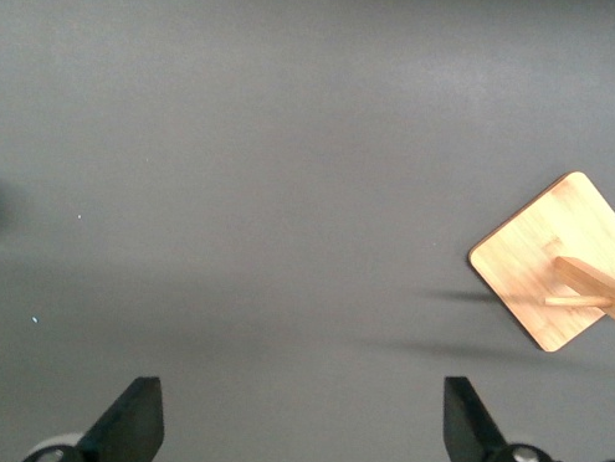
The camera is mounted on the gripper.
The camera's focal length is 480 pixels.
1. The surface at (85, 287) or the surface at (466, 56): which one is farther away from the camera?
surface at (85, 287)
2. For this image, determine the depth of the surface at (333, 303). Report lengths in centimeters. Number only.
58.4
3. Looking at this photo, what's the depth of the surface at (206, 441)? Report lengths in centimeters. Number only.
63.0
